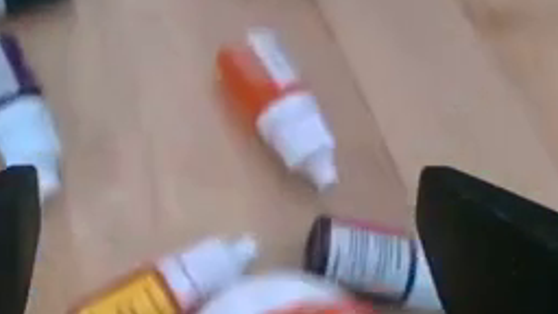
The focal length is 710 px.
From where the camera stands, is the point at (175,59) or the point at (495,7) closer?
the point at (175,59)
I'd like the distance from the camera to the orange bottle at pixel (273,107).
194 mm
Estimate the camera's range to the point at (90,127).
198 mm
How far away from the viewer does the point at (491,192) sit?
98 mm
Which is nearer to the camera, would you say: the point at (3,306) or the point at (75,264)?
the point at (3,306)
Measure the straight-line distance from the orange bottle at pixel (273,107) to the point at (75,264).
67 mm
